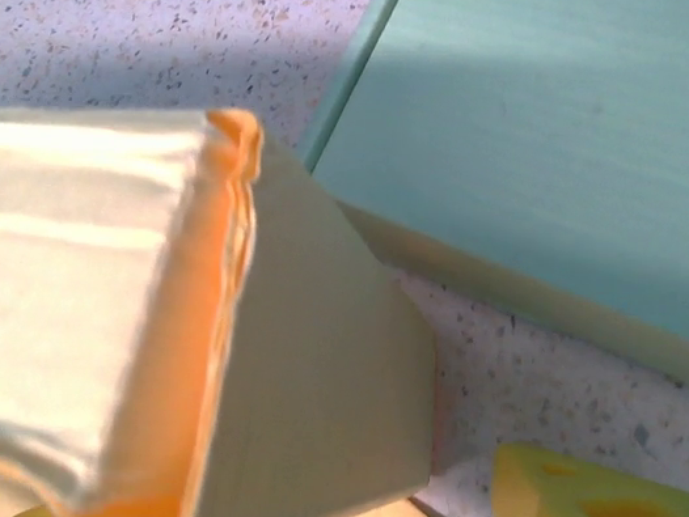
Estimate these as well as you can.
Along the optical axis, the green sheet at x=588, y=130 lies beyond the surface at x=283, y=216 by 3.4 centimetres.
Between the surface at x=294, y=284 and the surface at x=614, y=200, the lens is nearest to the surface at x=294, y=284.
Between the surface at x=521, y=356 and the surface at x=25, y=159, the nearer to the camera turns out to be the surface at x=25, y=159.
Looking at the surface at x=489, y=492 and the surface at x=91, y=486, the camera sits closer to the surface at x=91, y=486.
